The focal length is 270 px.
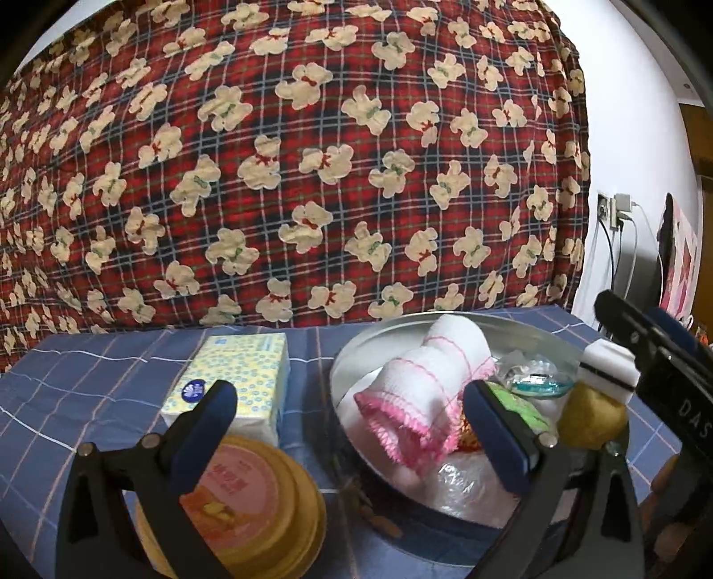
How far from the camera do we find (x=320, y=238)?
1.224ft

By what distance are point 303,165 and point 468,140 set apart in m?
0.273

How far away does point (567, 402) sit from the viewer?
15.9 cm

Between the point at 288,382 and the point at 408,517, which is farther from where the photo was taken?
the point at 288,382

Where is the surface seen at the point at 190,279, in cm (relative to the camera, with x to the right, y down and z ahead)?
(-23.3, -3.7, 35.2)

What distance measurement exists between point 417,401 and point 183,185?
1.214 feet

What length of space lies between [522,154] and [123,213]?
660mm

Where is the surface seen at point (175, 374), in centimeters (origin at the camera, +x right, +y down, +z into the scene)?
(-21.4, 8.6, 28.0)

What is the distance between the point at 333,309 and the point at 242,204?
0.693 feet

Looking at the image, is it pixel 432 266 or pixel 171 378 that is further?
pixel 432 266

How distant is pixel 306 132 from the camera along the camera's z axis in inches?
12.09

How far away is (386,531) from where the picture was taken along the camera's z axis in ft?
0.383

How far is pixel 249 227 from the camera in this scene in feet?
1.127

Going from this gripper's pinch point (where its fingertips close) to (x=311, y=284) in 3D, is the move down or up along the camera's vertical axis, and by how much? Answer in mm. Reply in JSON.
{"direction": "up", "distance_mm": 65}

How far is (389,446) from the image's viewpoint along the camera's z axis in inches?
4.70

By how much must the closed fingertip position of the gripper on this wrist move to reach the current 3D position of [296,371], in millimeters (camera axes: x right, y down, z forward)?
(-61, 43, 178)

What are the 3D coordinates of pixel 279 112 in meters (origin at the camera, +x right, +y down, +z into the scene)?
(-0.091, -0.253, 0.284)

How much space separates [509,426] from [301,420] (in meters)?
0.201

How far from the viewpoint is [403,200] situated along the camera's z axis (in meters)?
0.384

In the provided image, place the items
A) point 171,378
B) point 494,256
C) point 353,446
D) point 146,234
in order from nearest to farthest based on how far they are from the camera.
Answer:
point 353,446 → point 171,378 → point 146,234 → point 494,256

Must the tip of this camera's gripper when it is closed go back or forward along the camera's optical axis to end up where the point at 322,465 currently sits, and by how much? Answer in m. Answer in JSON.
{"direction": "forward", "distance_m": 0.055}

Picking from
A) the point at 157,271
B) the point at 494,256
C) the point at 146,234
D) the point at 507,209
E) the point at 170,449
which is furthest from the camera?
the point at 494,256

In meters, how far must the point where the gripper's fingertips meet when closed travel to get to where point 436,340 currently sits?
0.060

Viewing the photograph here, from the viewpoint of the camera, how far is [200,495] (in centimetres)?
10.2

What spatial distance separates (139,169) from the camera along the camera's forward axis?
26.3cm

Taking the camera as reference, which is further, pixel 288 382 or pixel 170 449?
pixel 288 382

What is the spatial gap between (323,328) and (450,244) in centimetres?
24.8
